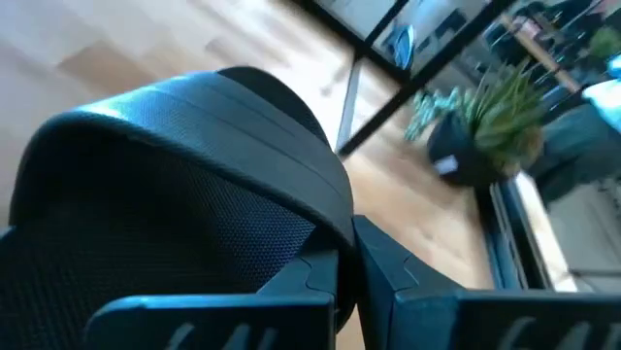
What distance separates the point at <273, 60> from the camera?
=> 11.6 inches
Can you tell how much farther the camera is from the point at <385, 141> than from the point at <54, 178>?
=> 8.9 inches
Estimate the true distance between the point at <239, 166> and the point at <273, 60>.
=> 9.7 inches
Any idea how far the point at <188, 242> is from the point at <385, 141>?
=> 9.9 inches
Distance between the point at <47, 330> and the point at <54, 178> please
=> 1.9 inches
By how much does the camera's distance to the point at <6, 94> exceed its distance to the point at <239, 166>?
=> 2.9 inches
